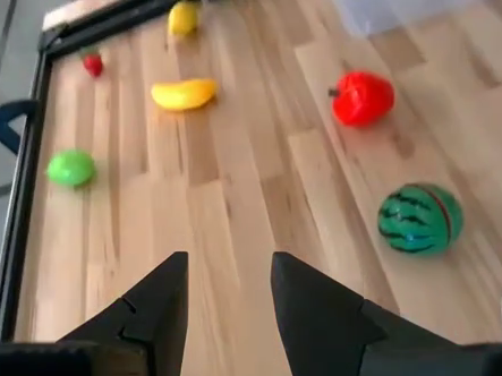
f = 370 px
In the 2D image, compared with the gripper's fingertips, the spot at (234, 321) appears lower.
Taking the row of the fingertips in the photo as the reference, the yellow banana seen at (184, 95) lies above it.
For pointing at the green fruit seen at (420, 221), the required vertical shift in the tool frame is down.
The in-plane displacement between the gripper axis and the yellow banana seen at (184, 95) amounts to 3.8cm left and 2.9cm up.
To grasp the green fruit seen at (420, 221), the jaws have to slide right.
